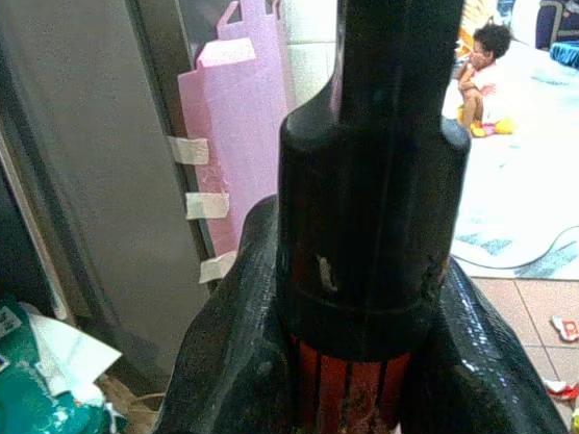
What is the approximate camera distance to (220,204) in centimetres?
57.0

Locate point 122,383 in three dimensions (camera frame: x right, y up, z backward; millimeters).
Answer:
(-311, -310, -801)

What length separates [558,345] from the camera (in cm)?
108.9

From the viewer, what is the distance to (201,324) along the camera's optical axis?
2.48 inches

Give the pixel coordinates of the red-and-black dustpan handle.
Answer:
(372, 174)

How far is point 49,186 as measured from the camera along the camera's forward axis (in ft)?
2.068

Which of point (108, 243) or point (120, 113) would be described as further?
point (108, 243)

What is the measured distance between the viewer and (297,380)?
2.57 inches

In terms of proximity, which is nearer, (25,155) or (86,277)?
(25,155)

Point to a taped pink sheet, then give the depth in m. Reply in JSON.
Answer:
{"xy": [236, 133], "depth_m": 0.616}

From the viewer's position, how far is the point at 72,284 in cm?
72.7

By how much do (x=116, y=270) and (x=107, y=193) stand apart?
14.5 cm

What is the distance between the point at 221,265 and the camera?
60.0cm

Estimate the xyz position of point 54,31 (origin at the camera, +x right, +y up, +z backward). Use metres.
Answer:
(-0.276, 0.219, -0.509)

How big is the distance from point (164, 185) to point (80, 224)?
0.582 ft

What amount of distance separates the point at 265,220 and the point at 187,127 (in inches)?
18.59

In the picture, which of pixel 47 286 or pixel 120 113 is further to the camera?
pixel 47 286

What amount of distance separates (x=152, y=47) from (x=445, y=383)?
52.1cm

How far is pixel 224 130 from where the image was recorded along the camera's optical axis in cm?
57.2
